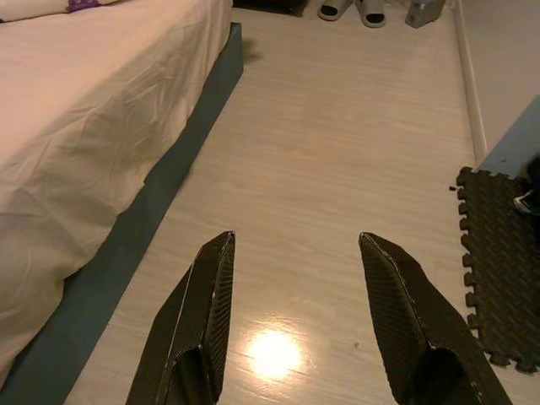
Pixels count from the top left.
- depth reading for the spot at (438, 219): 93.6 cm.
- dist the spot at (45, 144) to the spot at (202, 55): 52.2 cm.
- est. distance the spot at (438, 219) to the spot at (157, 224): 76.2 cm.
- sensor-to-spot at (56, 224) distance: 56.5 cm.
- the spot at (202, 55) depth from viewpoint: 92.3 cm.
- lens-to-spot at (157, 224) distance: 91.4 cm.
